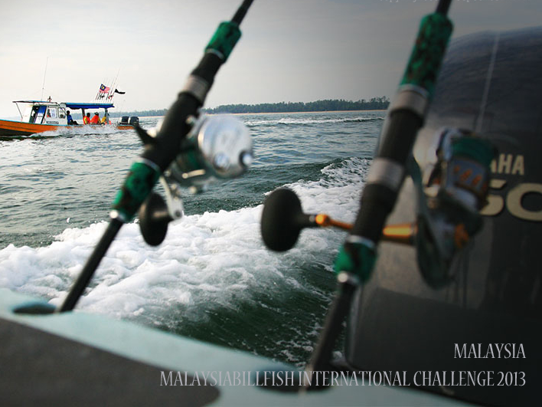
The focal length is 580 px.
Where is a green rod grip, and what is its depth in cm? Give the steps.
Position in the image: (428, 51)
Opposite edges: (417, 85), (440, 14)
Apparent size = √((440 − 417)² + (85 − 14)²) = 75 px
Physical size ≈ 5.4 cm
Distance from the camera = focal length × physical size ÷ apparent size = 580 × 5.4 ÷ 75 = 41.8 cm
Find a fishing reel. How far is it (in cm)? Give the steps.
Position in the image: (433, 209)
Opposite edges: (263, 237), (486, 191)
Apparent size = √((486 − 263)² + (237 − 191)²) = 228 px
Physical size ≈ 15.3 cm
Distance from the camera = focal length × physical size ÷ apparent size = 580 × 15.3 ÷ 228 = 38.9 cm
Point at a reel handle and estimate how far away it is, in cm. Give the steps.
Position in the image: (295, 220)
Opposite edges: (262, 217), (415, 234)
Apparent size = √((415 − 262)² + (234 − 217)²) = 154 px
Physical size ≈ 12.1 cm
Distance from the camera = focal length × physical size ÷ apparent size = 580 × 12.1 ÷ 154 = 45.6 cm
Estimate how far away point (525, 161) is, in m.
0.508
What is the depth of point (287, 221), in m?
0.458
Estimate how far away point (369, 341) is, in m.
0.543
